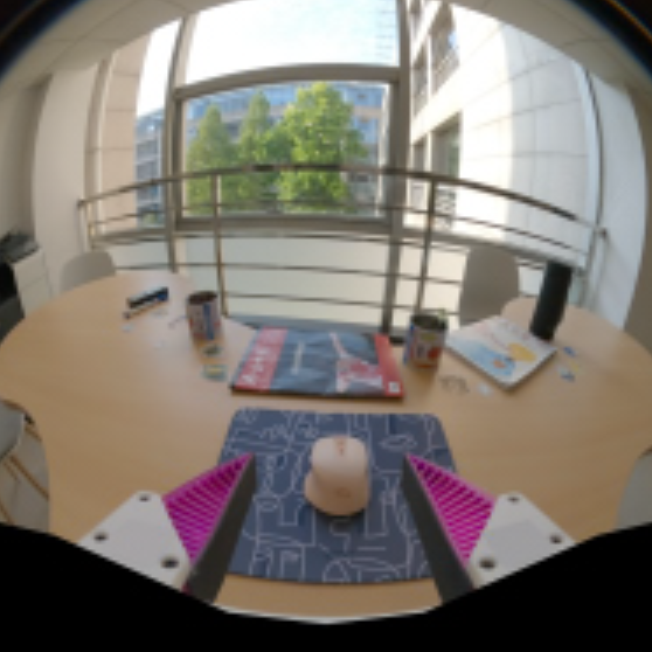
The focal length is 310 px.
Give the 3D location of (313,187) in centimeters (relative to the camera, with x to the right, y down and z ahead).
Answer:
(-7.5, -85.7, 176.0)

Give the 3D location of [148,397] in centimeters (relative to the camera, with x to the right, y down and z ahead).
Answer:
(-29.6, 11.5, 44.1)

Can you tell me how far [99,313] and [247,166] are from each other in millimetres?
1351

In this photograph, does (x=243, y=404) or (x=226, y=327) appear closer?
(x=243, y=404)

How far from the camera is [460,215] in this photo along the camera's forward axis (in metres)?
1.74

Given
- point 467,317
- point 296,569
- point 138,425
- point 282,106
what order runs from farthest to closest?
point 282,106, point 467,317, point 138,425, point 296,569

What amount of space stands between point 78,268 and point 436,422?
5.762ft

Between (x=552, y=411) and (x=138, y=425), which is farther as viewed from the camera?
(x=552, y=411)

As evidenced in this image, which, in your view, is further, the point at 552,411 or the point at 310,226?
the point at 310,226

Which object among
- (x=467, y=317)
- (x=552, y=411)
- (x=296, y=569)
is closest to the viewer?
(x=296, y=569)

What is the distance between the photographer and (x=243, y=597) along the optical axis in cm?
19.2

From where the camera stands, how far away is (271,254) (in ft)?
6.36

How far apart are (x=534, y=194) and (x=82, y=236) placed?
12.418 feet

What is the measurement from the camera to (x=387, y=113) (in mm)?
1512

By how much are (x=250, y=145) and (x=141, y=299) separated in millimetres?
1452

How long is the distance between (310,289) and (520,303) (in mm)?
1377

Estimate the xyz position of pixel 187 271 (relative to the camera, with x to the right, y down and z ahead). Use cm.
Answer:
(-102.2, -41.5, 209.2)

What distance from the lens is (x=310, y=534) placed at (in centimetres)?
26.4

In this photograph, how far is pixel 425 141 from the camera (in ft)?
5.74

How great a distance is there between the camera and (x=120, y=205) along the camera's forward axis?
192.7cm

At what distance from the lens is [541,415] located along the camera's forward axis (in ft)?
1.39

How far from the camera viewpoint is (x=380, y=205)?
5.650 ft

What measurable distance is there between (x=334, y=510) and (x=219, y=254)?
1912 mm
